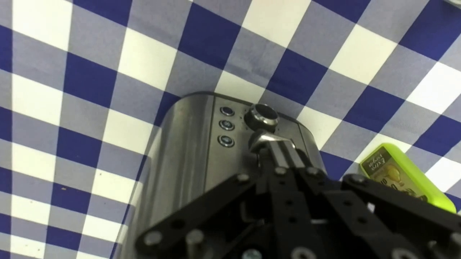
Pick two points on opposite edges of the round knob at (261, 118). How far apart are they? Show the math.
Physical span ≈ 2.7 cm
Edge pixels: (244, 116), (278, 120)
Span in the image = √((278 - 244)² + (120 - 116)²) = 34 px
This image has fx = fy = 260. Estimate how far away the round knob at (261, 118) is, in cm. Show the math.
Depth = focal length · physical span / span in the image = 260 · 2.7 / 34 = 20.6 cm
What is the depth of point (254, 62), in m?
0.238
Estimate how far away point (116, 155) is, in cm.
29.2
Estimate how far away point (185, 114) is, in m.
0.212
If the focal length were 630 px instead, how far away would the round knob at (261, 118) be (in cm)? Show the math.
Depth = focal length · physical span / span in the image = 630 · 2.7 / 34 = 50.0 cm
